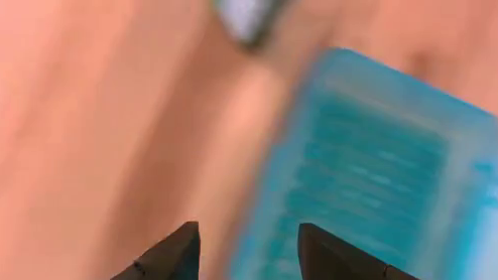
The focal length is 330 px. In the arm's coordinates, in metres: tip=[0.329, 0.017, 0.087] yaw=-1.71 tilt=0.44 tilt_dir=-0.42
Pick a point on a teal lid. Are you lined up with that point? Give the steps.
Teal lid: pixel (374, 200)
Going straight down, the gripper lands at: (220, 223)
Error right in the picture ≈ 0.110 m
Error up in the picture ≈ 0.015 m
Picture right, in the arm's axes = (cos(yaw), sin(yaw)) = (cos(-1.71), sin(-1.71)) = (-0.139, -0.990)
Picture up, in the arm's axes = (-sin(yaw), cos(yaw)) = (0.990, -0.139)
Move = error right × picture right + error up × picture up = 0.110 × (-0.139, -0.990) + 0.015 × (0.990, -0.139) = (0.000, -0.111) m
Goal = tip + move = (0.329, 0.017) + (0.000, -0.111) = (0.329, -0.094) m
Distance to move = √(0.000² + (-0.111)²) = 0.111 m
Lined up (within 0.02 m)? 0.111 ≥ 0.02, so no
